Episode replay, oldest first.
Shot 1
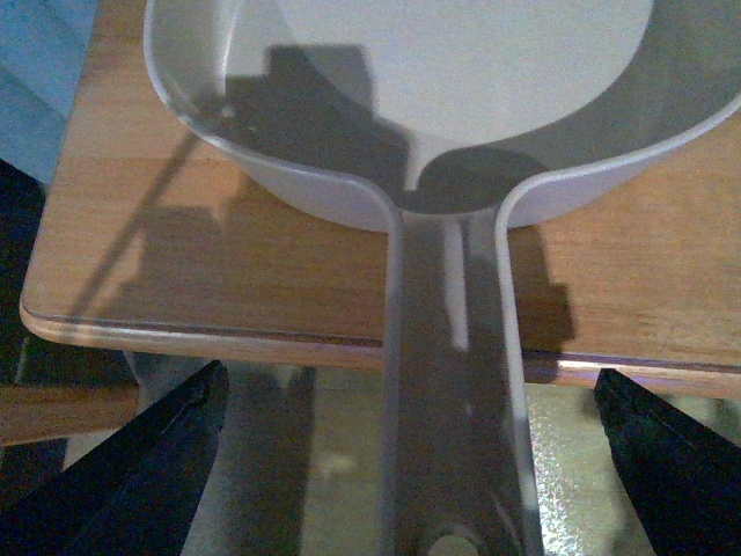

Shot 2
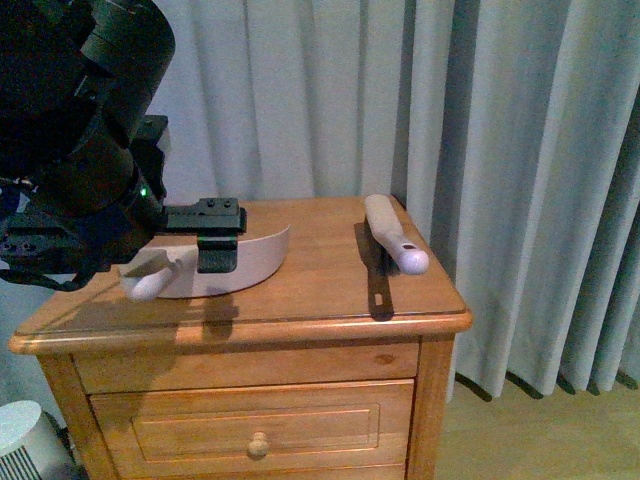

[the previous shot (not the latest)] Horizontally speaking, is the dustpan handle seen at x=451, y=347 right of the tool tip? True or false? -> true
